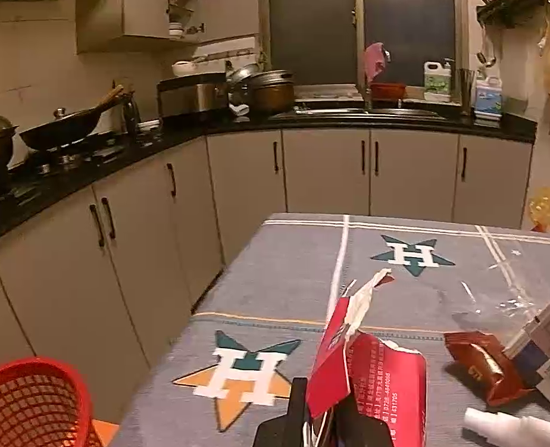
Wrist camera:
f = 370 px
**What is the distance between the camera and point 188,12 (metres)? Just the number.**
1.90

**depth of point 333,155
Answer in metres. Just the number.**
1.51

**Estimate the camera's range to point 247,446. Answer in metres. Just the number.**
0.20

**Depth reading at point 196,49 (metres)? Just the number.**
2.01

